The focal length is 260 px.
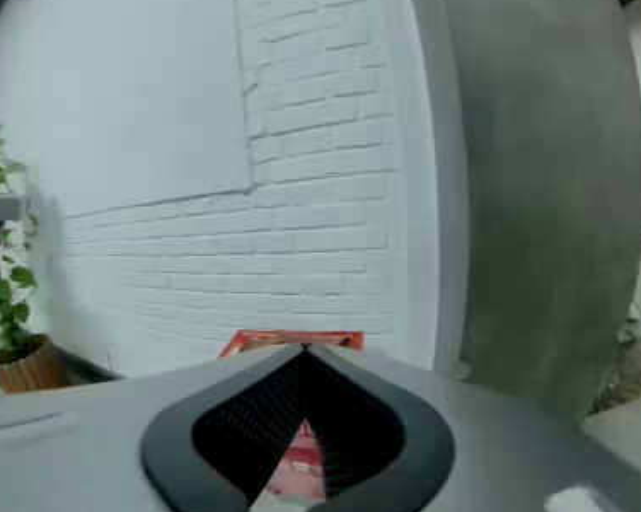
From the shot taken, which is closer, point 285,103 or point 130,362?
point 285,103

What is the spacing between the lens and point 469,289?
522mm

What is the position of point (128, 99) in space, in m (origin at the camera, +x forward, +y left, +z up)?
(0.528, 0.527, 0.417)

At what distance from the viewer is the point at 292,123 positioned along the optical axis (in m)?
0.498

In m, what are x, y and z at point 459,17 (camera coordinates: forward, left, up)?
(0.335, -0.269, 0.439)

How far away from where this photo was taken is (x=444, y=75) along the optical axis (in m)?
0.382

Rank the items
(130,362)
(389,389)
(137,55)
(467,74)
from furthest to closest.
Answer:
1. (130,362)
2. (137,55)
3. (467,74)
4. (389,389)

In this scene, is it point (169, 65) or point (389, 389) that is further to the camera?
point (169, 65)

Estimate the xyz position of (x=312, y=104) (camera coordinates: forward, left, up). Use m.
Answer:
(0.481, 0.015, 0.312)

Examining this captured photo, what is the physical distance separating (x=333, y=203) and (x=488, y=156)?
0.330 meters

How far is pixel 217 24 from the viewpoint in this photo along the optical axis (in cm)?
45.1

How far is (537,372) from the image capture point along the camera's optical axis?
0.586m

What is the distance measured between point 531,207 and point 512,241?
0.083m

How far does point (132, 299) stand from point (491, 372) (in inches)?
43.06

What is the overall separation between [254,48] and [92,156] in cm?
58.8

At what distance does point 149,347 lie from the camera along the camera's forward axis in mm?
799

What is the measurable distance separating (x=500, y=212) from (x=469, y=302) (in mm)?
206

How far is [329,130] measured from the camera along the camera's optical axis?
49.4 centimetres

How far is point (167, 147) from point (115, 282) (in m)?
0.505

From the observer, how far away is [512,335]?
0.556 m

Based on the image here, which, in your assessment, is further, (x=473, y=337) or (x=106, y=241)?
(x=106, y=241)

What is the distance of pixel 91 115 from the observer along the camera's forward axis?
545 millimetres

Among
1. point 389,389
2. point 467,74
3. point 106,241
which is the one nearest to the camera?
point 389,389
